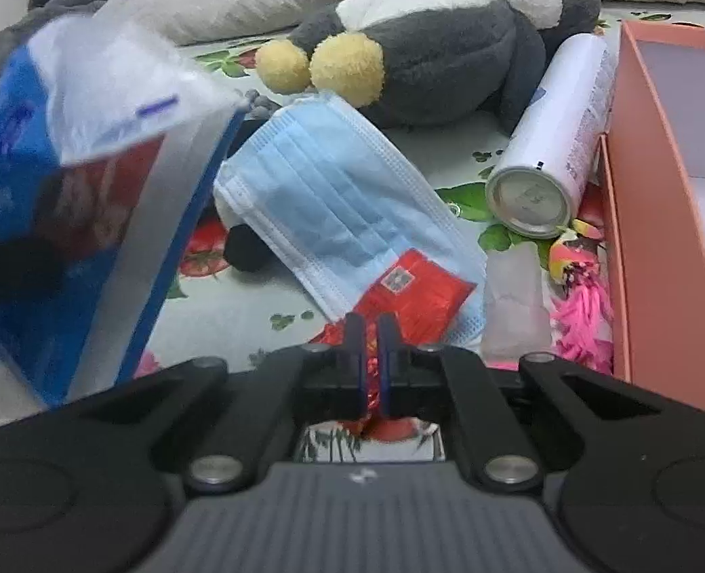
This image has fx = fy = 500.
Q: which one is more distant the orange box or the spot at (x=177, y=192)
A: the orange box
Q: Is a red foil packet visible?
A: yes
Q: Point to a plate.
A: I can't answer that: there isn't a plate in the photo.
